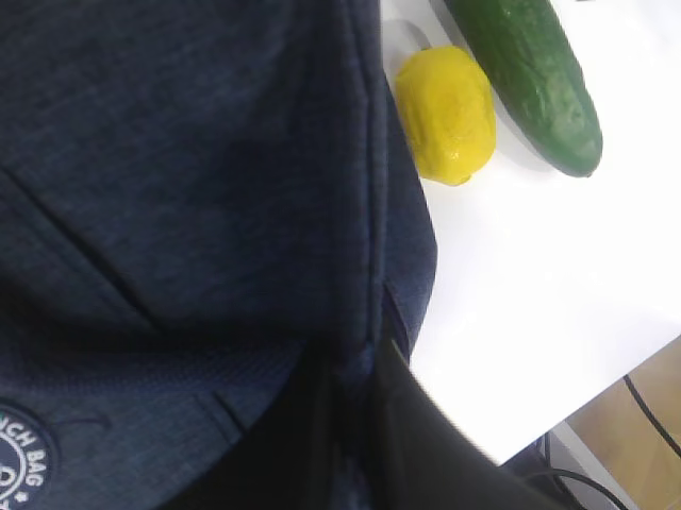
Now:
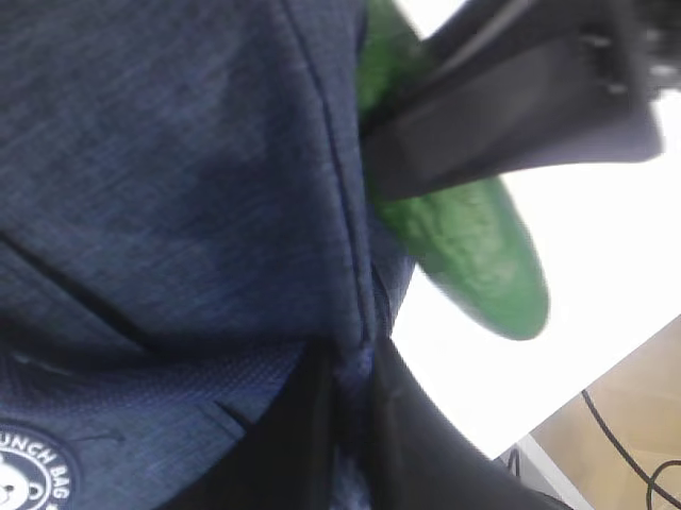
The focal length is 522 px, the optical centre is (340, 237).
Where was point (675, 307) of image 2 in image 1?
out of view
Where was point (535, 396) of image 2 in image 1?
[581, 377]
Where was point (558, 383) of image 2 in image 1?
[606, 364]
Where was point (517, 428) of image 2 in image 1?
[561, 410]
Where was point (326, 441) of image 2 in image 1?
on the gripper
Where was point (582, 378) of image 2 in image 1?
[632, 360]
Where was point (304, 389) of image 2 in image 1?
on the gripper
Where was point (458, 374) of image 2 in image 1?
[499, 352]
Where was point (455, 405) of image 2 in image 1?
[496, 384]
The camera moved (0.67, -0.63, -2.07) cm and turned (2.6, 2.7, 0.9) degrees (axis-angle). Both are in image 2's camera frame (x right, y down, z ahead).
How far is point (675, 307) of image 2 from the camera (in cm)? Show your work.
Same point in image 1: out of view, so can't triangulate
Estimated depth ≈ 41.4 cm
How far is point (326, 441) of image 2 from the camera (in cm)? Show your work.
Same point in image 1: it moves with the camera, so can't triangulate
Estimated depth ≈ 7.7 cm
